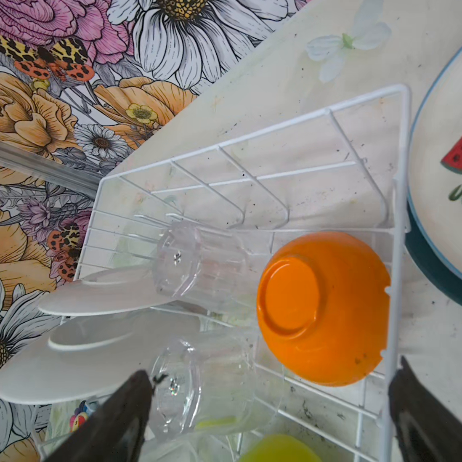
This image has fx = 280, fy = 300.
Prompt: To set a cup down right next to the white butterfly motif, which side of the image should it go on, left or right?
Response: Right

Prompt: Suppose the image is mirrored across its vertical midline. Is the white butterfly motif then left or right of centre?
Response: Left

